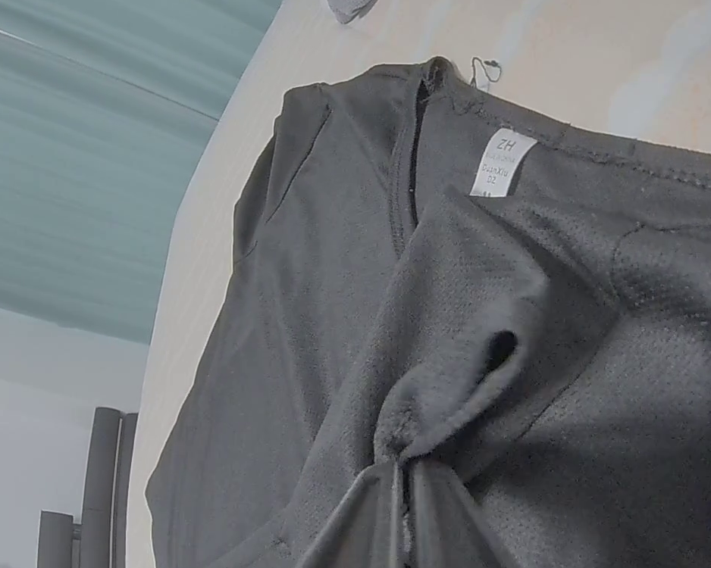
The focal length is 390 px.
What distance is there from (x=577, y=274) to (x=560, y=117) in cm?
6.3

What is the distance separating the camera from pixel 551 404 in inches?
3.52

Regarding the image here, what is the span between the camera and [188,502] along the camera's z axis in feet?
1.12

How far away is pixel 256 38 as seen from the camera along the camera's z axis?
1.35 meters

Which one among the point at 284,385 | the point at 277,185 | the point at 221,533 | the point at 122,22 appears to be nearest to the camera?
the point at 284,385

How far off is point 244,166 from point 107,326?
2307 millimetres

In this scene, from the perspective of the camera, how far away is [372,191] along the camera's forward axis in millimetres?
201

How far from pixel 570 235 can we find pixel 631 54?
0.233 feet

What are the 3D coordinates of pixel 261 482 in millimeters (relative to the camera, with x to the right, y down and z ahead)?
(-60, 122, 227)

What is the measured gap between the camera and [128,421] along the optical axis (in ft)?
6.86

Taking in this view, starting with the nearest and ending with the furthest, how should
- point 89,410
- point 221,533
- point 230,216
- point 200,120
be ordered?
point 221,533 → point 230,216 → point 200,120 → point 89,410

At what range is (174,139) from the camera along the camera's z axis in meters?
1.57

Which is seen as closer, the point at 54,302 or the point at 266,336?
the point at 266,336

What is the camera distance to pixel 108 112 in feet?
4.68

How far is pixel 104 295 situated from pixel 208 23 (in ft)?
5.30

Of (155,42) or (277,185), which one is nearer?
(277,185)

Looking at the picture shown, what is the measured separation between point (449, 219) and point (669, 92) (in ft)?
0.26

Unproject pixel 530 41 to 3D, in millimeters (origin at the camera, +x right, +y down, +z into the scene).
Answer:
(72, -102, 136)

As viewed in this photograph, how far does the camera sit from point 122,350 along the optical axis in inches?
94.26

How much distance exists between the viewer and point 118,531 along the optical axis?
1657 millimetres

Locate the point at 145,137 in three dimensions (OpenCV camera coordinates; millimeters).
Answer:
(-919, -619, 1539)

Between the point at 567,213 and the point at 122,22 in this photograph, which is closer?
the point at 567,213

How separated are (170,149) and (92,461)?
5.485 ft
